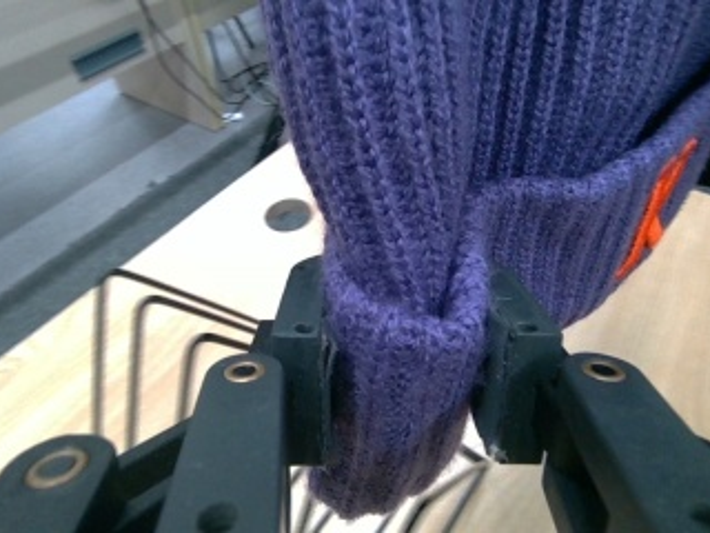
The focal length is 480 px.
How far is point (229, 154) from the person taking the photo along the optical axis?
1.573 m

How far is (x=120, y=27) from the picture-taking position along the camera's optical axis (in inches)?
50.73

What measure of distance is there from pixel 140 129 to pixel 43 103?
48.9 cm

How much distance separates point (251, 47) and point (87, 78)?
689 mm

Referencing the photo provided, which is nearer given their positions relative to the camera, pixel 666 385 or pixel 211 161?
pixel 666 385

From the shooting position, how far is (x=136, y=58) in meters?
1.355

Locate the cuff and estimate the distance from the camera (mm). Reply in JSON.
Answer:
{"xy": [407, 367], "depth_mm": 74}

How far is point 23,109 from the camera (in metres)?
1.167

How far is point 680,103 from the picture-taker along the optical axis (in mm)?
127

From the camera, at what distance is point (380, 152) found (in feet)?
0.220

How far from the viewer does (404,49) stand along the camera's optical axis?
62 millimetres

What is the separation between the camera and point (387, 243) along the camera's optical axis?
7.3 cm

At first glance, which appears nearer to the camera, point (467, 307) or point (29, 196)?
point (467, 307)

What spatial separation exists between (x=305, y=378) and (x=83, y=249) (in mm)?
1445

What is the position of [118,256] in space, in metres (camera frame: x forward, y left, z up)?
(1.289, 0.640, 0.027)

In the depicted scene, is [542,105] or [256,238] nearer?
[542,105]

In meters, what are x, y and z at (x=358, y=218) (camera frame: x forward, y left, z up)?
(0.072, 0.000, 0.007)

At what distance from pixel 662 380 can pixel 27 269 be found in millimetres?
1424
